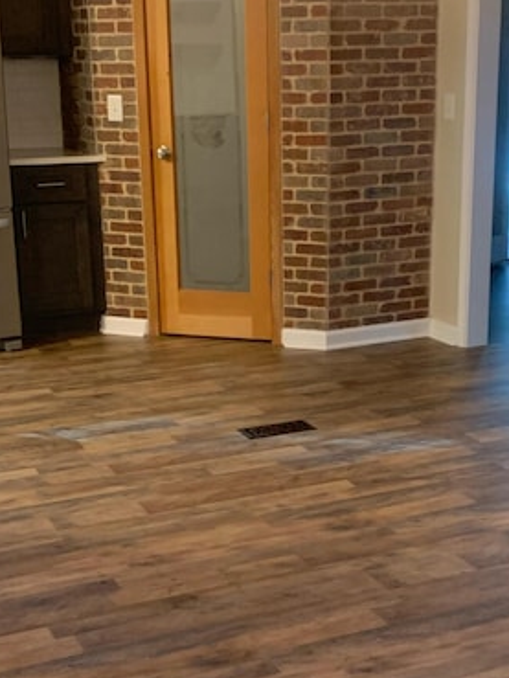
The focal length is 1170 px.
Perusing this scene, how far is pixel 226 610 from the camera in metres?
3.16

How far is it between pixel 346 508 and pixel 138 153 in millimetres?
2833

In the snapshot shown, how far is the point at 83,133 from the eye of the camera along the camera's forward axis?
638 centimetres

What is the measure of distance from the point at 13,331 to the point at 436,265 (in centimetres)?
217

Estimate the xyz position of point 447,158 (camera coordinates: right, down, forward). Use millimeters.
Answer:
(949, -879, 5836)

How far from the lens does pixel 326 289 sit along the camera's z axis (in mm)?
5840

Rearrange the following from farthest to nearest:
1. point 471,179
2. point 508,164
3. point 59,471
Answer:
1. point 508,164
2. point 471,179
3. point 59,471

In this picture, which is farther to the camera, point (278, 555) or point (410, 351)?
point (410, 351)

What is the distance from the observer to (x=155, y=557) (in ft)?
11.5

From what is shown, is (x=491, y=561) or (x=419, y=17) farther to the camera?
(x=419, y=17)

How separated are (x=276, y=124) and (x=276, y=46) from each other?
1.17 ft

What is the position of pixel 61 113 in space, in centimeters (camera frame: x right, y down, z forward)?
(-106, -123, 658)

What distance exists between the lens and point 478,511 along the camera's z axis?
12.4 feet

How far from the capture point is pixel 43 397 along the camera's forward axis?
5195mm

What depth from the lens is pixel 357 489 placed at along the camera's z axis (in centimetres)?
401

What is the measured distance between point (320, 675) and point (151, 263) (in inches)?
144

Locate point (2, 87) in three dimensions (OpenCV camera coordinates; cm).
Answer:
(-120, -120, 574)

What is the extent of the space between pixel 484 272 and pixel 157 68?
1.92 meters

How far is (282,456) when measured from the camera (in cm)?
435

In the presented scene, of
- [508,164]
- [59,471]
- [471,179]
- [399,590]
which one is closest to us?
[399,590]

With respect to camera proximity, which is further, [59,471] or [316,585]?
[59,471]

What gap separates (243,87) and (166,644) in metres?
3.51

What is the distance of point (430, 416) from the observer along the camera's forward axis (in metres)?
4.79
